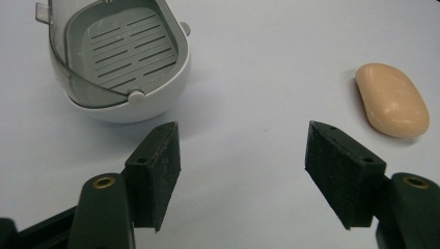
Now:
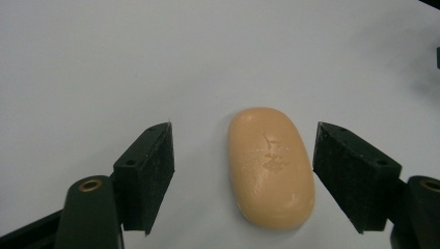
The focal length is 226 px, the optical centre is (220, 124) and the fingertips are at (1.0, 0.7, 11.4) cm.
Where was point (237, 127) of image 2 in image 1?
[363, 72]
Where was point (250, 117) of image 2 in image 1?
[371, 69]
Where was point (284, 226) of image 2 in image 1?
[408, 133]
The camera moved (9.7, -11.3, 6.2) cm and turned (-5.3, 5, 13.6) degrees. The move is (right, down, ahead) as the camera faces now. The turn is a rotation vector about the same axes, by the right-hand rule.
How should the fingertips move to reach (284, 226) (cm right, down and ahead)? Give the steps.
Match in image 1: (408, 133)
Lens distortion: small
Corrected for the turn = (408, 133) rotated by (5.3, -5, -13.6) degrees = (373, 73)
Parallax in y = 73 - 226 = -153 px
Pixels from centre = 73 - 124 = -51 px
Depth = (focal length * move down - pixels from centre * move ahead) / parallax = (226 * (-11.3) - (-51) * 6.2) / (-153) = (-2553.8 - (-316.2)) / (-153) = -2237.6 / (-153) = 14.6 cm
Right of the camera = (x - centre x) * depth / focal length = (284 - 220) * 14.6 / 226 = 4.1 cm
Down from the camera = (y - centre y) * depth / focal length = (226 - 124) * 14.6 / 226 = 6.6 cm
Offset = (right, down, depth) - fingertips = (4.1, 6.6, 14.6) - (1.0, 0.7, 11.4) = (3.1, 5.9, 3.2) cm
Between the fingers? no
